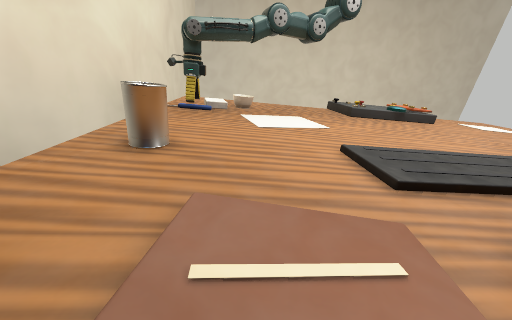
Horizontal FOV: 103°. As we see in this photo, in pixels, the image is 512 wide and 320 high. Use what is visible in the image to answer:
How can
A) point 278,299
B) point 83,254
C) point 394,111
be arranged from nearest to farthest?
point 278,299
point 83,254
point 394,111

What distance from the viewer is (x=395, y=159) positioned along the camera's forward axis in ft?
1.262

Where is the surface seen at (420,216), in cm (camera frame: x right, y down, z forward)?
(20.2, 6.9, 25.0)

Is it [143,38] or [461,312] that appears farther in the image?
[143,38]

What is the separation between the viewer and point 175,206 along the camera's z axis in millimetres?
220

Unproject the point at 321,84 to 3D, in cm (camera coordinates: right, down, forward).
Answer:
(148.9, -171.6, 462.0)

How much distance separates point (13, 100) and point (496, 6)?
24.943ft

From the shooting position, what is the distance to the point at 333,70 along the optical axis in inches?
178.32

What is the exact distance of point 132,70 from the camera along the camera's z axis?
1.185 meters

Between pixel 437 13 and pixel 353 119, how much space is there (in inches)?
217.71

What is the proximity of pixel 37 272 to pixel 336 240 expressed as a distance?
21.9 centimetres

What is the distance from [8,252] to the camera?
150 mm

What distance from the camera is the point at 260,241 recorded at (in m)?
0.161

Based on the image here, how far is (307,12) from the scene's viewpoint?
4066 mm

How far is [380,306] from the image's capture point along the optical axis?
0.122 metres

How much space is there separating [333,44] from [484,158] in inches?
185.49

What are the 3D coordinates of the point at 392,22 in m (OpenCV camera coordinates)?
(2.872, -2.893, 4.276)

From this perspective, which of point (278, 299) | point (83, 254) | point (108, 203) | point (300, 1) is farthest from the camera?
point (300, 1)

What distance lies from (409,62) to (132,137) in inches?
238.17

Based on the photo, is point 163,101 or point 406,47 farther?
point 406,47

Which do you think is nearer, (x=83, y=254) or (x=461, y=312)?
(x=461, y=312)

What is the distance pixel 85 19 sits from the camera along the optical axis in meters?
0.799

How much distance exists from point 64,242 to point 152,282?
0.101 meters
